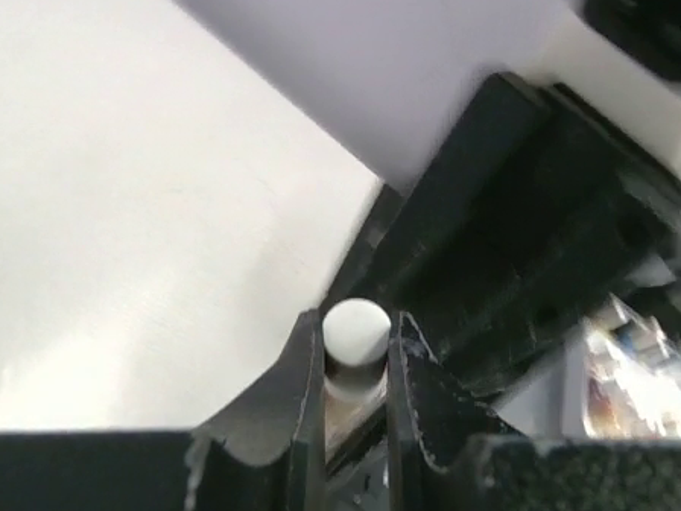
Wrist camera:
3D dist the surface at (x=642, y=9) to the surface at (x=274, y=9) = 62.5 cm.
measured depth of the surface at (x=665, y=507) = 3.1 cm.
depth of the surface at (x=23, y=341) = 45.8 cm.
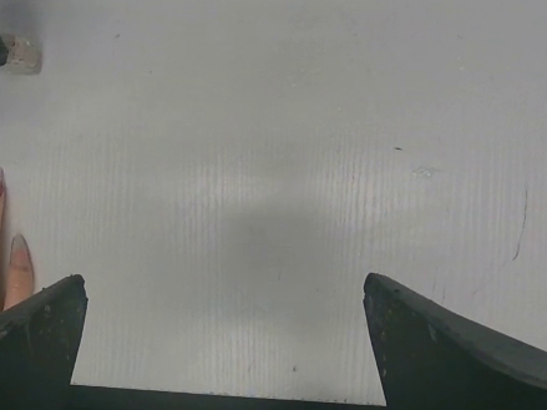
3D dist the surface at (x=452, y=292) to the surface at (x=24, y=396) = 30.0 cm.
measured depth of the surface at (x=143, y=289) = 34.6 cm.
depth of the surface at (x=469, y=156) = 34.0 cm.
